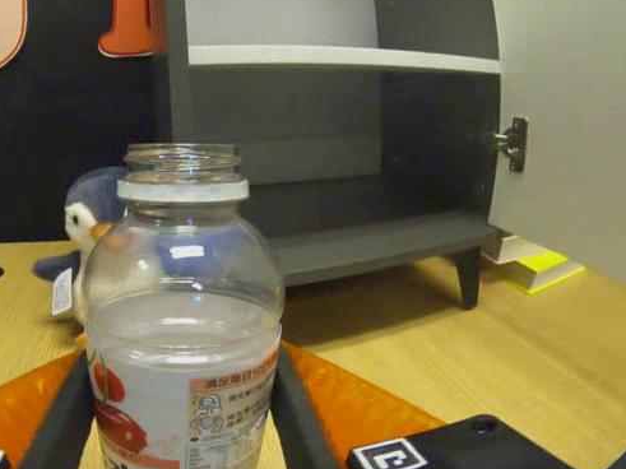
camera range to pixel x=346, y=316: 506 millimeters
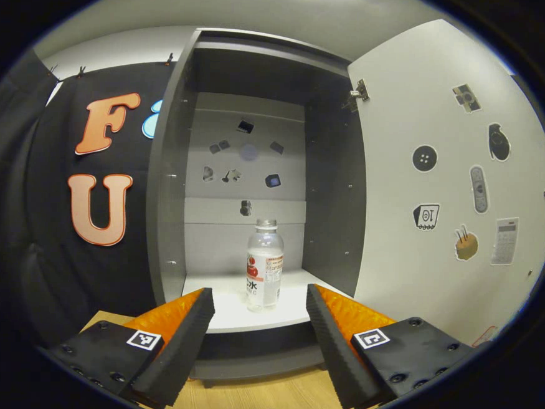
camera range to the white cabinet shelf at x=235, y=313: 313 millimeters
